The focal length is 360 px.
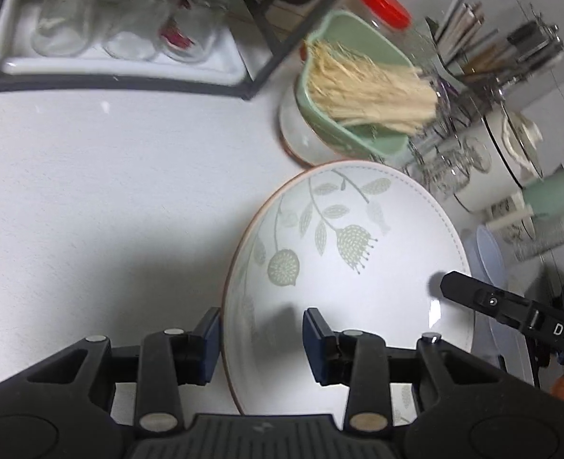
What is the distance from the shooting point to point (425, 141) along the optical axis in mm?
530

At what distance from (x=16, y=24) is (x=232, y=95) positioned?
25.4 centimetres

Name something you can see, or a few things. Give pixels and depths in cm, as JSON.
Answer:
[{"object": "green strainer", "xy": [356, 91], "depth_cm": 32.4}, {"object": "utensil holder", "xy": [494, 53], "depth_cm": 48.5}]

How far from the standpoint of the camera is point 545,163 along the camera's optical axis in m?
1.008

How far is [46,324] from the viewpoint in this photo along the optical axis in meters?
0.190

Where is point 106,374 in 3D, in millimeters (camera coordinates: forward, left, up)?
(80, 46, -38)

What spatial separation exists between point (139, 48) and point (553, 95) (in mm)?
1323

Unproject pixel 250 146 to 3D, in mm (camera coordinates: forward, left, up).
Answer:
(365, 32, 86)

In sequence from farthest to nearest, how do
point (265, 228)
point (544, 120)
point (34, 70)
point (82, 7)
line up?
point (544, 120) → point (82, 7) → point (34, 70) → point (265, 228)

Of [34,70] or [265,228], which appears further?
[34,70]

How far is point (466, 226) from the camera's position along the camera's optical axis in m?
0.639

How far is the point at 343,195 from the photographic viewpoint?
0.668 ft

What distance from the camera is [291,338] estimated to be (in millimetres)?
181

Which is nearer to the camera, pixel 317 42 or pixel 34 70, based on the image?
pixel 34 70

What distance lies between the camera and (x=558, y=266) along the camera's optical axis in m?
0.990

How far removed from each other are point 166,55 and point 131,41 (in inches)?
1.68

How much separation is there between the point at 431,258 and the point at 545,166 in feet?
3.911

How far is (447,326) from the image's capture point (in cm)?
21.7
